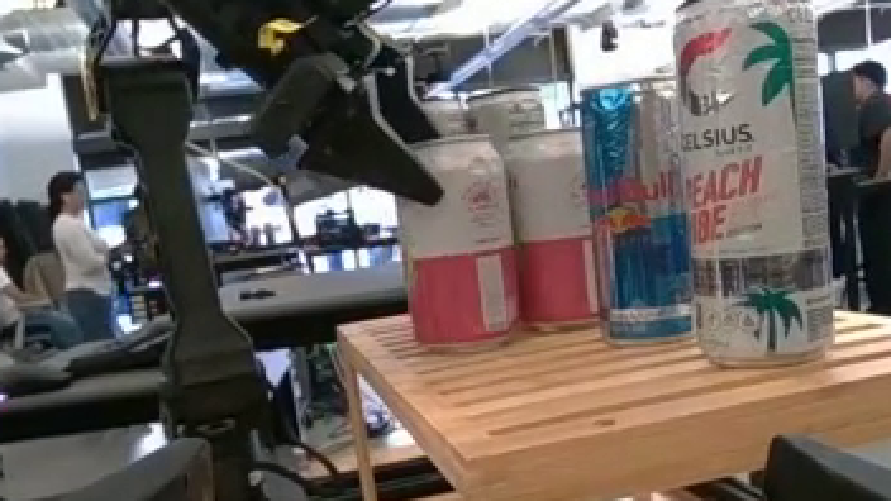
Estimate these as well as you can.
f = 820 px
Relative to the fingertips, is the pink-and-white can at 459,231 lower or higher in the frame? higher
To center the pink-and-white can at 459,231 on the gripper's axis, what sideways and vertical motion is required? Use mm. 10 mm to the right, 59 mm down
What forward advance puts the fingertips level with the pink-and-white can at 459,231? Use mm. 362 mm
